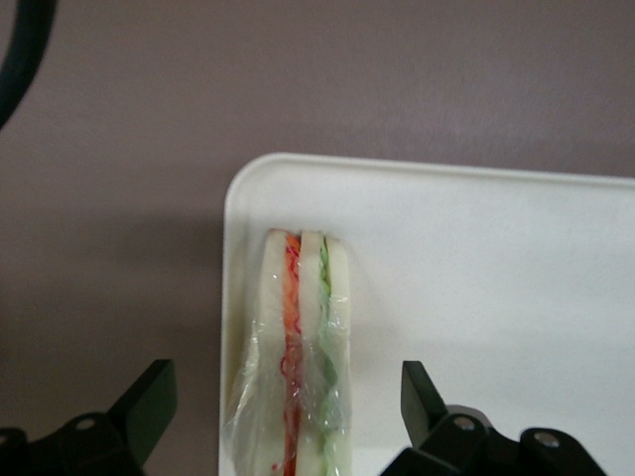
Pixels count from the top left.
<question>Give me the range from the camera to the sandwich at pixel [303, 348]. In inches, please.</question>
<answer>~7.7 in</answer>
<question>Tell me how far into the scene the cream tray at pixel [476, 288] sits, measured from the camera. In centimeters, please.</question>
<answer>~24.0 cm</answer>
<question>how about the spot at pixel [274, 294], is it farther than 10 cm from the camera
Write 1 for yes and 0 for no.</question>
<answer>1</answer>
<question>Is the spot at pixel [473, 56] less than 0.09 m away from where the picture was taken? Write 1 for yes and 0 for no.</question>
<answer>0</answer>
